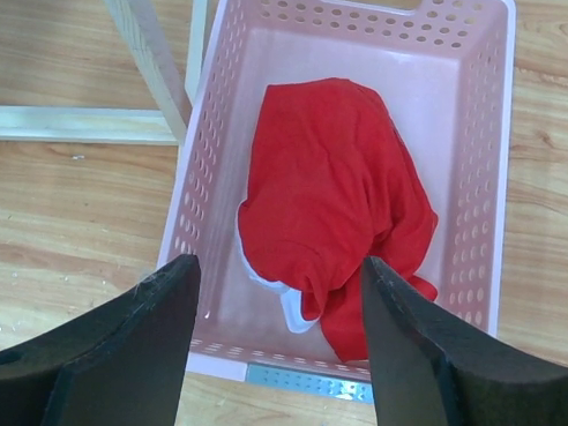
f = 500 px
What's the fingertip-to-target distance if the target is the pink basket at (484, 137)? Reply in plain English.
Answer: Around 258 millimetres, I'd say.
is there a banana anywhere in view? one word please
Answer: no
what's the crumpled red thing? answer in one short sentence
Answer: it's a piece of red cloth.
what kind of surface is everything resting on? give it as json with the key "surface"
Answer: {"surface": "light wood-look floor"}
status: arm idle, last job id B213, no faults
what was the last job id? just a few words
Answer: job id B213
